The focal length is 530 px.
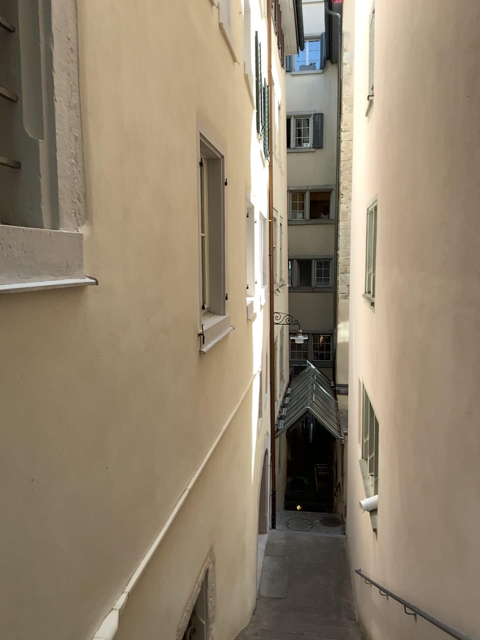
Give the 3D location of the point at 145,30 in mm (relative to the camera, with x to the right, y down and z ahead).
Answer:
(-495, -1485, 2746)

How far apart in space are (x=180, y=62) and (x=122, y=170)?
4.64 ft

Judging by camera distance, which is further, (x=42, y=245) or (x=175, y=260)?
(x=175, y=260)

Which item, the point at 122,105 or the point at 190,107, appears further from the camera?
the point at 190,107

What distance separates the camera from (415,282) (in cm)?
380

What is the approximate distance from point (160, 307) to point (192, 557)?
2.12 meters

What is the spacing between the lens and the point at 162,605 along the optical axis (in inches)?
130

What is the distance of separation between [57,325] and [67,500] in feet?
2.18

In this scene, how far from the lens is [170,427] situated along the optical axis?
3.37m

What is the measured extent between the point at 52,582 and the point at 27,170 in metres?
1.46

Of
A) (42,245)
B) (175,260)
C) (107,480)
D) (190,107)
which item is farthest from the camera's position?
(190,107)

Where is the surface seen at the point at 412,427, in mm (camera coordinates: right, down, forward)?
(1255, 800, 3898)

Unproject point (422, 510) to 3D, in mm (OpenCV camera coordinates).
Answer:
(1180, 1247, 3463)

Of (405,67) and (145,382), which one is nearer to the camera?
(145,382)

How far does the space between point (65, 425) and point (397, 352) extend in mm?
3126

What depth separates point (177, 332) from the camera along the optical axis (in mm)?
3553

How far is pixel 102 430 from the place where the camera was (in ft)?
7.58

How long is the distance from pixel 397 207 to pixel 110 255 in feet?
9.41

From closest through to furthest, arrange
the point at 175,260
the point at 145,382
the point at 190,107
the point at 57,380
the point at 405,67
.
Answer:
the point at 57,380 → the point at 145,382 → the point at 175,260 → the point at 190,107 → the point at 405,67

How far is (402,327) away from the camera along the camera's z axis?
4230mm

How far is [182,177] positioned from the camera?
365 cm

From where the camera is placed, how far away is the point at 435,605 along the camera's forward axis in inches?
124

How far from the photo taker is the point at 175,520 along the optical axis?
3.58 meters
